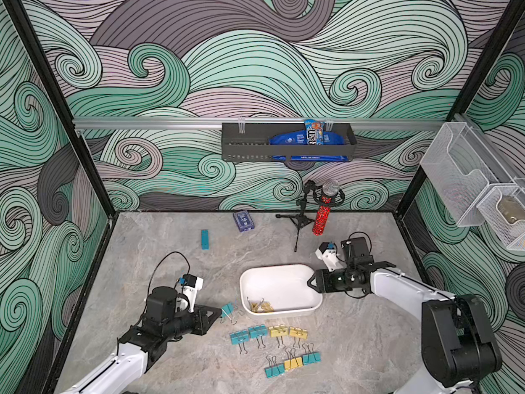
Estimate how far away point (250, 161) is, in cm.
109.8
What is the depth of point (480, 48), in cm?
82.0
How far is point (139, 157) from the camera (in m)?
1.093
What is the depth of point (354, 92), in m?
0.918
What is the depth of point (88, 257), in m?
1.113
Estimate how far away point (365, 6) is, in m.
0.760
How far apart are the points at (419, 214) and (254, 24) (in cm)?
87.3
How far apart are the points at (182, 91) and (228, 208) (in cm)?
49.0
